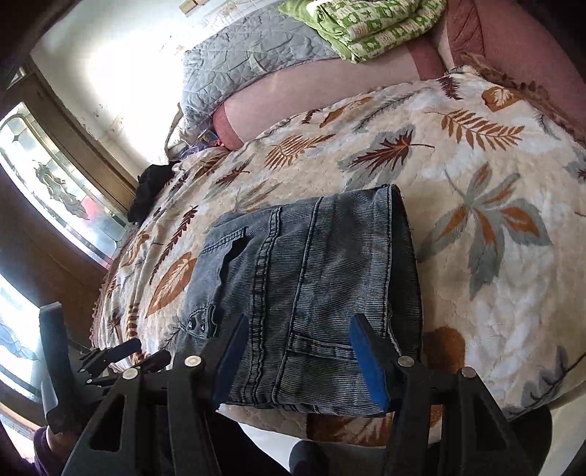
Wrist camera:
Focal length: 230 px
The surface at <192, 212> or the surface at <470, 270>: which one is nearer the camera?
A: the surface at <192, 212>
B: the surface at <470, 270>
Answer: B: the surface at <470, 270>
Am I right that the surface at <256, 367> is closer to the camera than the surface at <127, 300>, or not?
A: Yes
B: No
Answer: A: Yes
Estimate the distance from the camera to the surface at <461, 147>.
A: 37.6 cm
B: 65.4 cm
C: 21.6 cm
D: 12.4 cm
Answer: C: 21.6 cm
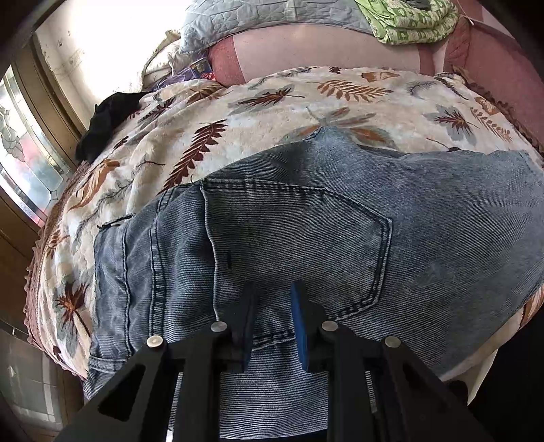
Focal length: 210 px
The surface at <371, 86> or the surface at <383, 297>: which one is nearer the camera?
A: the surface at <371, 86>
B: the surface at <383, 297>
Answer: B: the surface at <383, 297>
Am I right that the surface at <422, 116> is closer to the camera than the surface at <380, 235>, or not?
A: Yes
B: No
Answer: B: No
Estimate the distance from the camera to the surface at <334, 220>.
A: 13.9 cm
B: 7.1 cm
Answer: A: 13.9 cm
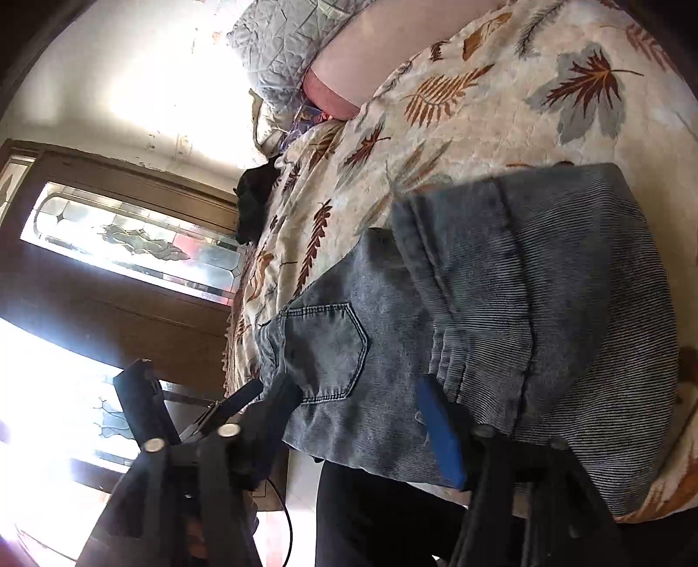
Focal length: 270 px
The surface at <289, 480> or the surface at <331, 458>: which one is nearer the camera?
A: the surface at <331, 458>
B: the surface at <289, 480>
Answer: A: the surface at <331, 458>
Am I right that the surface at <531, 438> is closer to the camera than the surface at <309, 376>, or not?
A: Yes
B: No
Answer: A: Yes
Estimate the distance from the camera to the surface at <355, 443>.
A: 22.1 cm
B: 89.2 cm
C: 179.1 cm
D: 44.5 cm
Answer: A: 22.1 cm
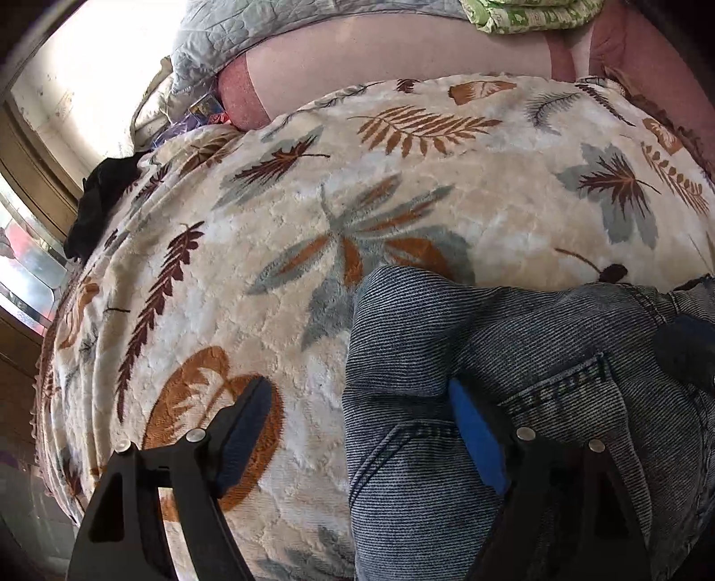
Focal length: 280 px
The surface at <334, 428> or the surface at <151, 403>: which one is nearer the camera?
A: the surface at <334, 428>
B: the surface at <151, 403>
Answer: A: the surface at <334, 428>
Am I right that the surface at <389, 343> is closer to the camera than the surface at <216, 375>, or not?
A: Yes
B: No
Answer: A: Yes
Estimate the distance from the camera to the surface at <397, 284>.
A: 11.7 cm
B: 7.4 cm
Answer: A: 11.7 cm
